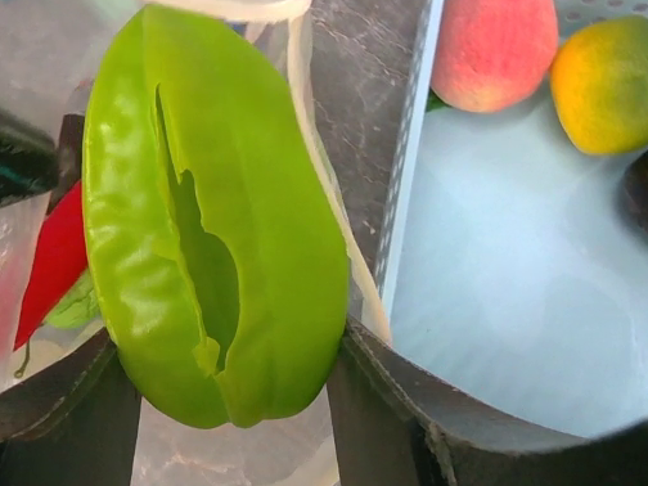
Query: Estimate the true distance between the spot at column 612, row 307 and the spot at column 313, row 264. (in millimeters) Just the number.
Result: 297
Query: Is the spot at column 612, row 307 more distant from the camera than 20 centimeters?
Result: Yep.
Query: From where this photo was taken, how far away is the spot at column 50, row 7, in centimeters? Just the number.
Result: 35.3
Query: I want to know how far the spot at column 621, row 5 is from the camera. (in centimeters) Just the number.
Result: 35.3
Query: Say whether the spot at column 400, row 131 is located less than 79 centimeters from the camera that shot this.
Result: Yep.
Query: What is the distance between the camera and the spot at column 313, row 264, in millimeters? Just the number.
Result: 115
